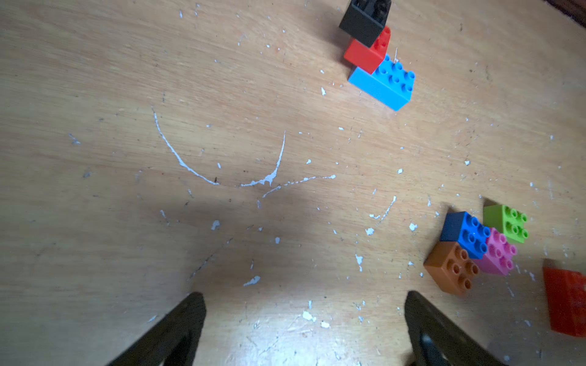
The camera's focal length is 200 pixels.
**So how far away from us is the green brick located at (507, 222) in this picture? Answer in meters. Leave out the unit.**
0.217

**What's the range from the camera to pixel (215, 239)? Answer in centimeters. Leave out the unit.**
14.5

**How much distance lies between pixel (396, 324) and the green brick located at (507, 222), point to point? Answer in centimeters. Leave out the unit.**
16.3

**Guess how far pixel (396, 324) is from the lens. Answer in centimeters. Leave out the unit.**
17.5

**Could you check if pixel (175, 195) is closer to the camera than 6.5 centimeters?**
no

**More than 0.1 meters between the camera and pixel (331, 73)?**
yes

